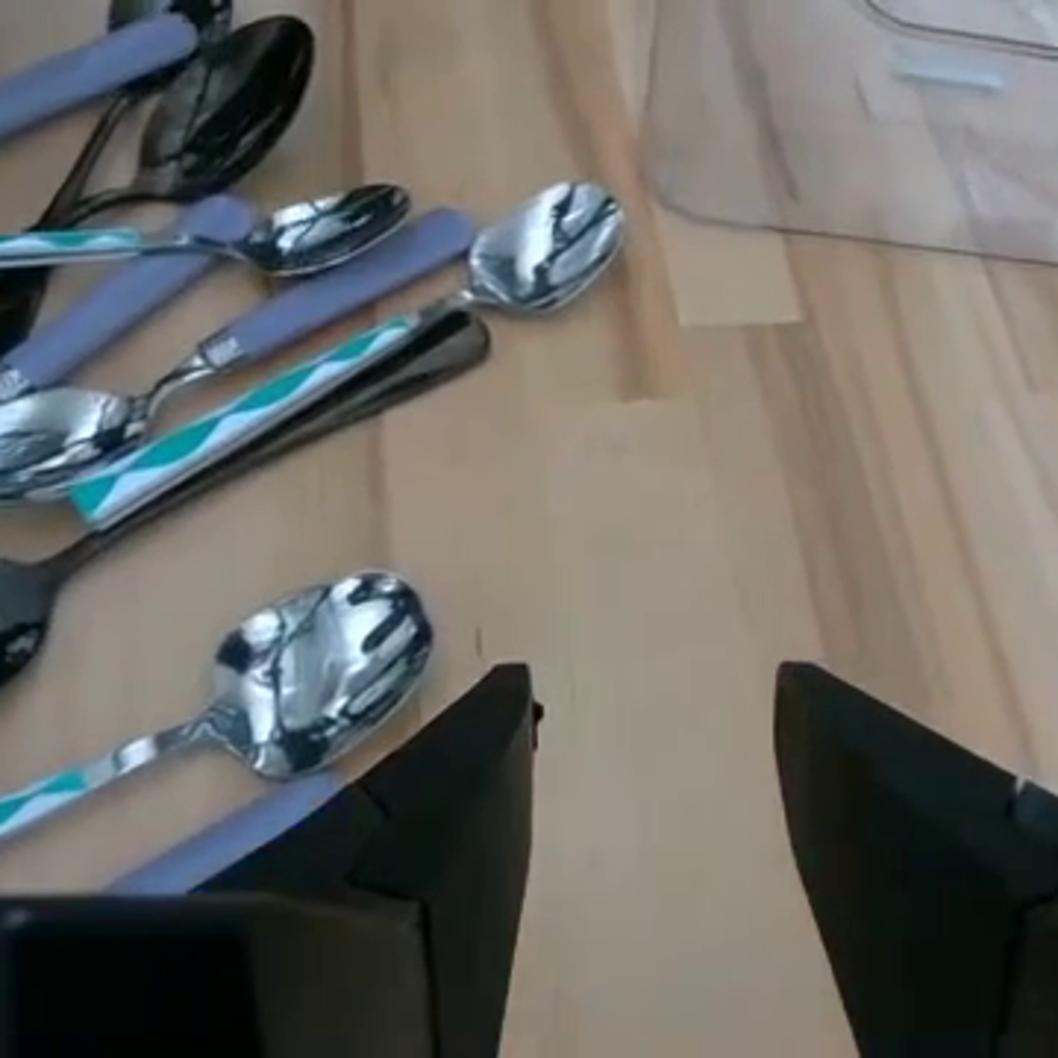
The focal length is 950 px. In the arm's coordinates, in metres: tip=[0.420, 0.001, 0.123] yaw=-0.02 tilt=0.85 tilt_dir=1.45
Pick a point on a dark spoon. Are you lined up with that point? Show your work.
Dark spoon: pixel (236, 92)
Going straight down, the gripper lands at: (555, 872)
Gap right in the image ≈ -0.105 m
Gap up in the image ≈ 0.221 m
Image right, in the arm's axes = (cos(yaw), sin(yaw)) = (cos(-0.02), sin(-0.02)) = (1.000, -0.020)
Image up, in the arm's axes = (-sin(yaw), cos(yaw)) = (0.020, 1.000)
Move = gap right × image right + gap up × image up = -0.105 × (1.000, -0.020) + 0.221 × (0.020, 1.000) = (-0.101, 0.223) m
New position = tip + move = (0.420, 0.001) + (-0.101, 0.223) = (0.319, 0.224) m
Length of the move = √((-0.101)² + 0.223²) = 0.245 m
Lined up (within 0.02 m)? 0.245 ≥ 0.02, so no
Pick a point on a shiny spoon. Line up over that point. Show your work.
Shiny spoon: pixel (312, 233)
Going straight down, the gripper lands at: (555, 872)
Gap right in the image ≈ -0.078 m
Gap up in the image ≈ 0.177 m
Image right, in the arm's axes = (cos(yaw), sin(yaw)) = (cos(-0.02), sin(-0.02)) = (1.000, -0.020)
Image up, in the arm's axes = (-sin(yaw), cos(yaw)) = (0.020, 1.000)
Move = gap right × image right + gap up × image up = -0.078 × (1.000, -0.020) + 0.177 × (0.020, 1.000) = (-0.074, 0.179) m
New position = tip + move = (0.420, 0.001) + (-0.074, 0.179) = (0.346, 0.180) m
Length of the move = √((-0.074)² + 0.179²) = 0.194 m
Lined up before the move (within 0.02 m)? 0.194 ≥ 0.02, so no
